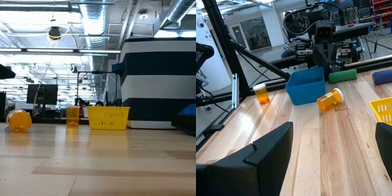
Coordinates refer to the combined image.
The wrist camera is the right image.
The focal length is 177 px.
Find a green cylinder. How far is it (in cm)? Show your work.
Pixel: (342, 75)
Endpoints: (328, 78), (357, 73)
Size in the image = sqrt((357 - 328)^2 + (78 - 73)^2) = 29 px
True size ≈ 11.3 cm
Depth = focal length * true size / size in the image = 177 * 11.3 / 29 = 69.0 cm
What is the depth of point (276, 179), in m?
0.08
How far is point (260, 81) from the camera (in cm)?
90.1
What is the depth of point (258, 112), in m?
0.59
